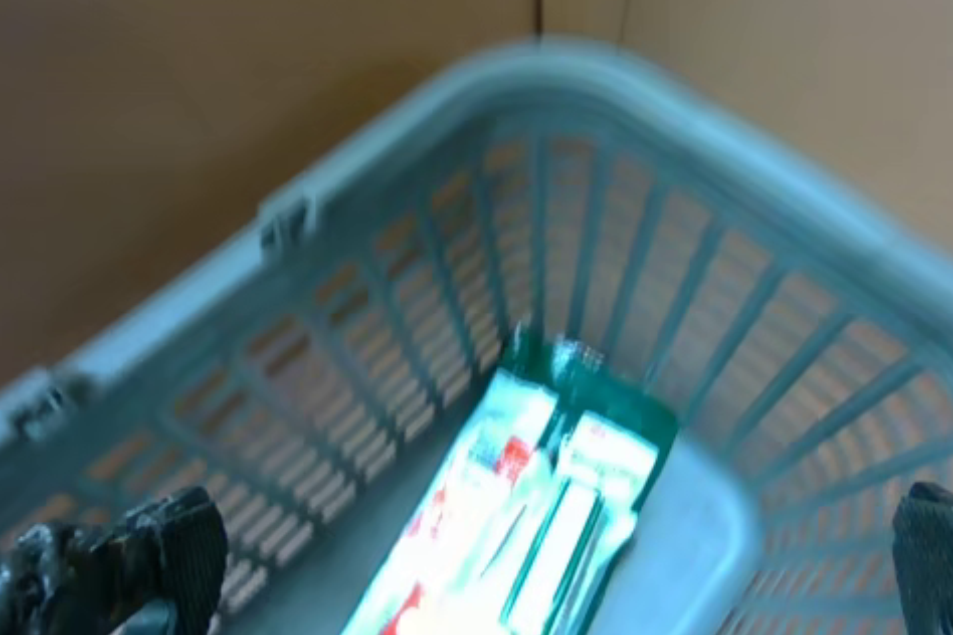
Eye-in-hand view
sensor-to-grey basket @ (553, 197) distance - 371 mm
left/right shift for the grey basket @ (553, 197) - left 4 mm
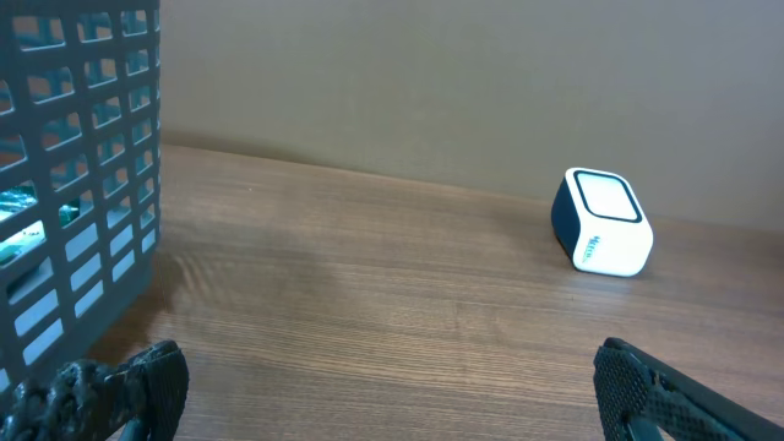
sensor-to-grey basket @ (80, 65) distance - 207 mm
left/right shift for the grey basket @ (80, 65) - left 164 mm
